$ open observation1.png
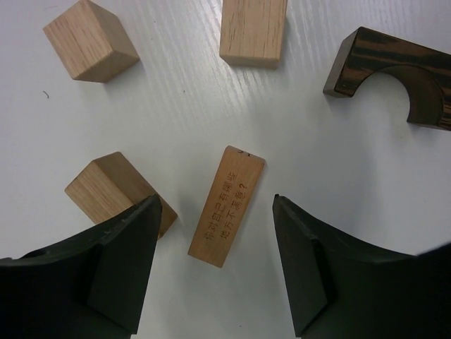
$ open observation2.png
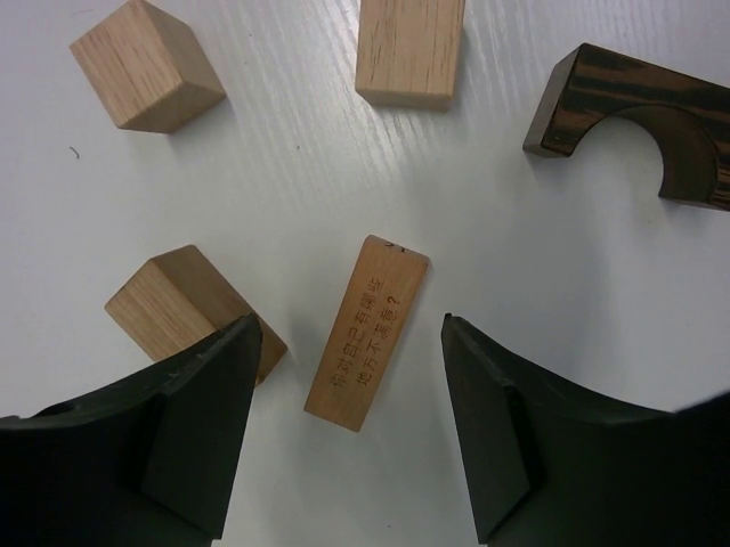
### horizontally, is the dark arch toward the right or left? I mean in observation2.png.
right

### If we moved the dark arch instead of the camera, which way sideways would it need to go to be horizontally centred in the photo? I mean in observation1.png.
left

